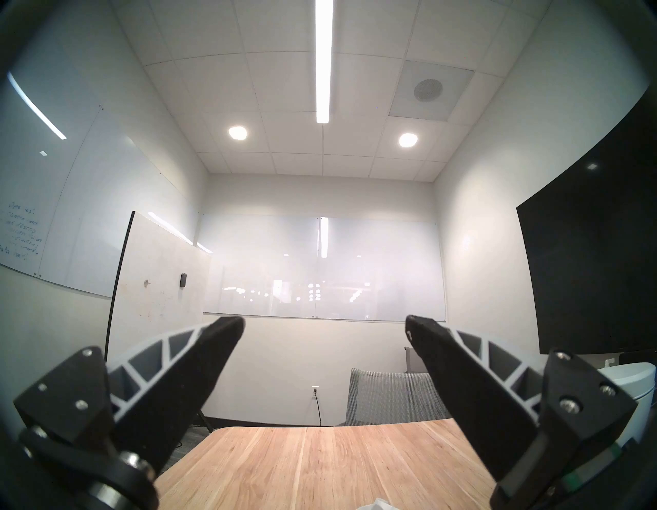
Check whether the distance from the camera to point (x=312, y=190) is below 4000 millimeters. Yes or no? yes
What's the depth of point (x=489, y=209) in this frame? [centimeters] about 207.5 centimeters
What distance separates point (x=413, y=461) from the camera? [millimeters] about 599 millimeters
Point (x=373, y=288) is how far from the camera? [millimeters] about 2859 millimeters
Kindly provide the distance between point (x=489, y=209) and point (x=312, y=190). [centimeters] about 205.3 centimeters
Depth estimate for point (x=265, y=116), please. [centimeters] about 235.4 centimeters
